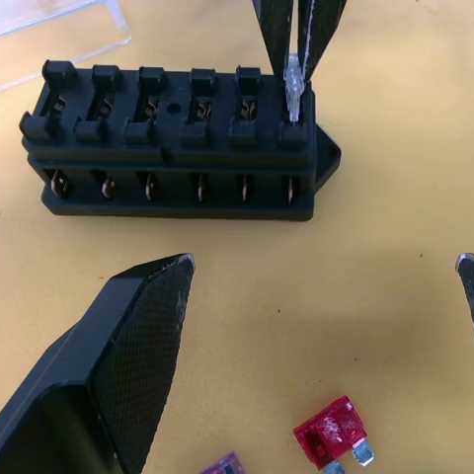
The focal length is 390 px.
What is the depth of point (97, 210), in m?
0.13
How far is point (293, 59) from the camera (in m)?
0.11
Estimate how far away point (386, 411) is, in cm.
10.6
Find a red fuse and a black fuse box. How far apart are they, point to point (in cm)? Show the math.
Red fuse: at (333, 433), depth: about 10.2 cm
Black fuse box: at (171, 149), depth: about 11.3 cm
Gap in the image plane: about 9.0 cm
Depth gap = 11.3 - 10.2 = 1.1 cm
Straight-line distance = sqrt(gap in the image plane^2 + depth gap^2) = sqrt(9.0^2 + 1.1^2) = 9.1 cm
